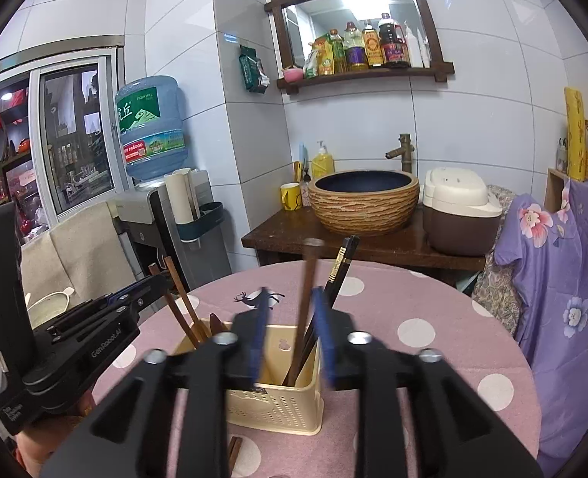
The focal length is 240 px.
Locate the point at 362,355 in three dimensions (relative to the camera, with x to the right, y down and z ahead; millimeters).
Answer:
(24, 40, 72)

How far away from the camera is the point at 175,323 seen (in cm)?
44.6

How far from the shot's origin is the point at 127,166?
67.5 centimetres

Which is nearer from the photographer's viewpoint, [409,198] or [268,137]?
[409,198]

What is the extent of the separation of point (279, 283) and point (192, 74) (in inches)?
32.05

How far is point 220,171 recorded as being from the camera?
32.23 inches

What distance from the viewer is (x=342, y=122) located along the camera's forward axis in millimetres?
918

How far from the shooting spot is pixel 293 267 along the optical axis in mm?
603

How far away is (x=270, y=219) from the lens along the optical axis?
3.152ft

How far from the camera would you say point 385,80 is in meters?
0.747

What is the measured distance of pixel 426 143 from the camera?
79.8 cm

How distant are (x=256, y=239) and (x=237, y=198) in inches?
6.84

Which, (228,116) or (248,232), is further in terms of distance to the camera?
(248,232)

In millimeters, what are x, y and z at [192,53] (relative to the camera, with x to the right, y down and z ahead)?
(-386, -701, 628)

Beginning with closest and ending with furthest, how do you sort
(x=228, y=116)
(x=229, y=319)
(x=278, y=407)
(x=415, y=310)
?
(x=278, y=407), (x=415, y=310), (x=229, y=319), (x=228, y=116)

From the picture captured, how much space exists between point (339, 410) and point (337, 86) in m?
1.072

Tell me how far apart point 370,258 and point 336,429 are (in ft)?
1.522

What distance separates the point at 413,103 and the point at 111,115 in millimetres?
1291

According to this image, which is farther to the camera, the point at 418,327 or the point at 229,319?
the point at 229,319

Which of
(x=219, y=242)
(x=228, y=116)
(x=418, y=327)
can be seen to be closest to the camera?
(x=418, y=327)

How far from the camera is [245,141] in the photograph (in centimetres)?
80.2

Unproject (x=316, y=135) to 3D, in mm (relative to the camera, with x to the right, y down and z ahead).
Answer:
(104, -466, 995)

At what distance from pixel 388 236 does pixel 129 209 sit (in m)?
0.894
